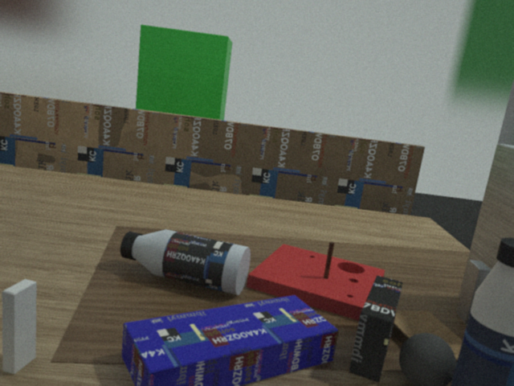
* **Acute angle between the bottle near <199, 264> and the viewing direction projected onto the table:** 77 degrees
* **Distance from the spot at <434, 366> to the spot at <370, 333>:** 5.1 centimetres
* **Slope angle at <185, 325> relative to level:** 0 degrees
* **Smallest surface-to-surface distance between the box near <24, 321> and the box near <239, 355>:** 6.2 centimetres
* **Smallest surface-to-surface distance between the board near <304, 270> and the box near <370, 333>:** 0.5 centimetres
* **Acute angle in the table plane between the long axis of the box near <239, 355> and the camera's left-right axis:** 30 degrees
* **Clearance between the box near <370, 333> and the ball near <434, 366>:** 1.0 centimetres
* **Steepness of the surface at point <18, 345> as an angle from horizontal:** 90 degrees
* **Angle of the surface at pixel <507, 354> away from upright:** 0 degrees
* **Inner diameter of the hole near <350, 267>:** 3.3 centimetres
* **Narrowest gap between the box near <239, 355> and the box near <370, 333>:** 1.5 centimetres
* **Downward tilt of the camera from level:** 14 degrees
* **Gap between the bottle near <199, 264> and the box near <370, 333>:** 12.8 centimetres
